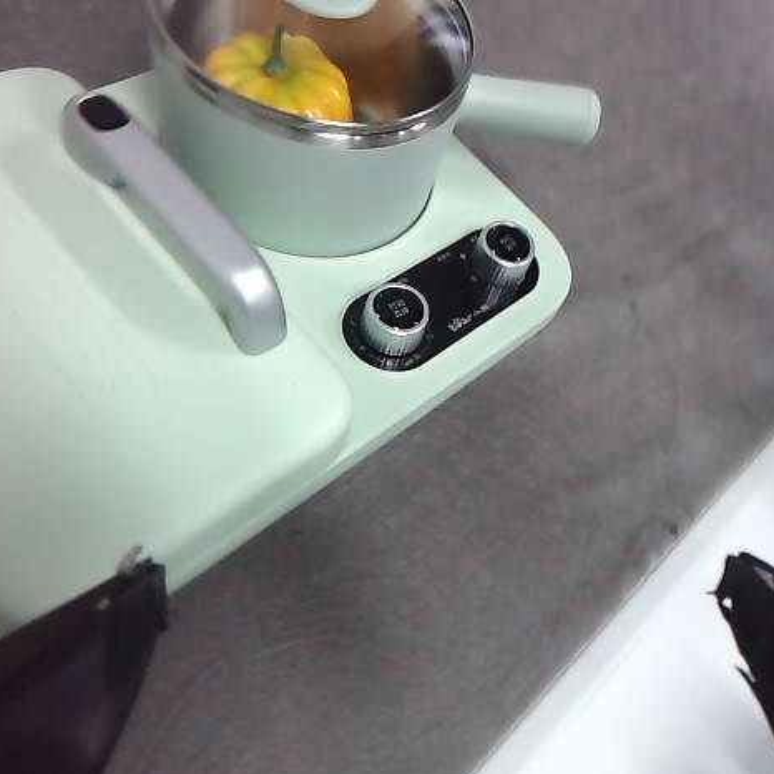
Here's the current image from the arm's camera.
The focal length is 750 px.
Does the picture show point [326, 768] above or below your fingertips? below
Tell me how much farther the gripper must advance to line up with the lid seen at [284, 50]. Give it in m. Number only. 0.328
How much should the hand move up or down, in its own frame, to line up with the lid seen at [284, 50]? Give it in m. up by 0.103
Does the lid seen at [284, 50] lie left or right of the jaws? left
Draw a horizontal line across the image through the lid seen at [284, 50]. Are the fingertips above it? no
